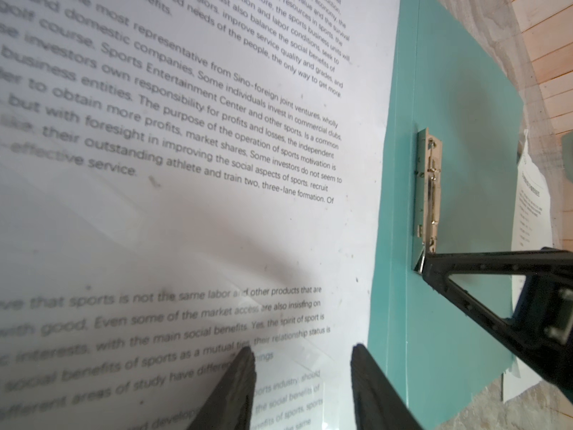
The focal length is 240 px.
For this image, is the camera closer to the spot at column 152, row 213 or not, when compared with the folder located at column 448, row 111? yes
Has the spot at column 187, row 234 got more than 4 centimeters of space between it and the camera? yes
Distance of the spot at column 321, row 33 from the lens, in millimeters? 129 millimeters
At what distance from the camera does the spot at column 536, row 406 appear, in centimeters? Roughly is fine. 35 centimeters
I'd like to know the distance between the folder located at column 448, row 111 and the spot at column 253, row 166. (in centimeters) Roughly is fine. 20 centimeters
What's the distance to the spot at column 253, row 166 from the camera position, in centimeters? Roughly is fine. 10 centimeters
